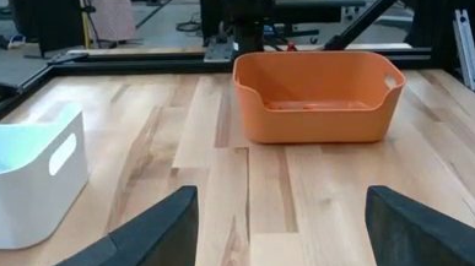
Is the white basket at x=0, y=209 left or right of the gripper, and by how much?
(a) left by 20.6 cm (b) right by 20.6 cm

(a)

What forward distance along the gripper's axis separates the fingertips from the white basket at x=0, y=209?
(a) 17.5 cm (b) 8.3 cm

(a)

